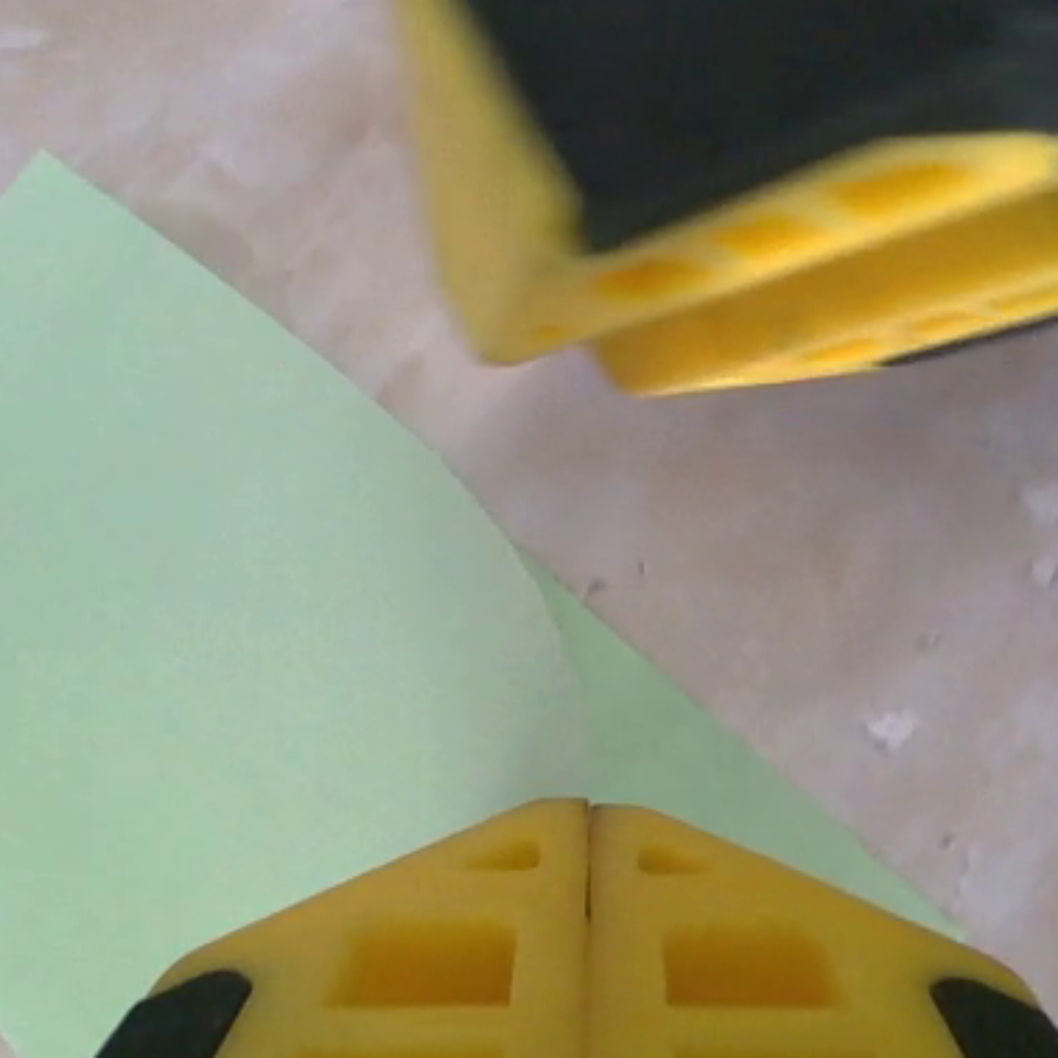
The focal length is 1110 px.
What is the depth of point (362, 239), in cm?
20.6
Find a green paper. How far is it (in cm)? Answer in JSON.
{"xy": [135, 639], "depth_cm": 17.6}
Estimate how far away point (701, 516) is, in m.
0.184
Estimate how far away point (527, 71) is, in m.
0.086
